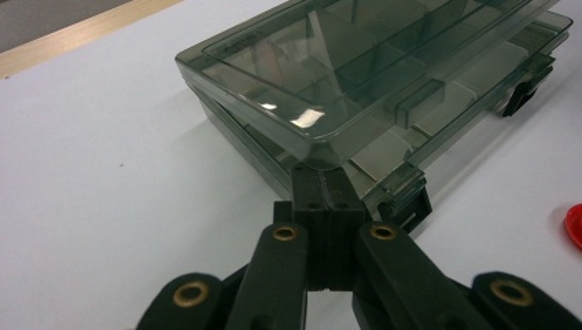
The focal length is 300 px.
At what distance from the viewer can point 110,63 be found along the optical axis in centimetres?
25.4

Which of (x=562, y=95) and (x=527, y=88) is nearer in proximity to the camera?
(x=527, y=88)

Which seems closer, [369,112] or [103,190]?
[369,112]

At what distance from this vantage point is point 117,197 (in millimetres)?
177

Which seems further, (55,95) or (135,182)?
(55,95)

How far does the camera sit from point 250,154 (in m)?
0.165

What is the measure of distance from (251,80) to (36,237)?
14.9 cm

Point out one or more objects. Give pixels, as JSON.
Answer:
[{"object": "lid", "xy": [357, 62]}]

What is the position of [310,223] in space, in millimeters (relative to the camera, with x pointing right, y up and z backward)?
(5, -15, -79)

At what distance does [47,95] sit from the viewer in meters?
0.237

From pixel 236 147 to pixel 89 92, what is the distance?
0.144 metres

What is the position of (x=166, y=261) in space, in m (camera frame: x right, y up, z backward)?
(-0.064, -0.050, -0.153)

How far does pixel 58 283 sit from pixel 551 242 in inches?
9.60

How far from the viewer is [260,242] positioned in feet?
0.226

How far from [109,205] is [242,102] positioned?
0.110m

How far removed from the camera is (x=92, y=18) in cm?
34.4

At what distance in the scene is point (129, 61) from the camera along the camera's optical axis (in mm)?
255

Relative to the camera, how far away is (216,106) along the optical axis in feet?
0.540
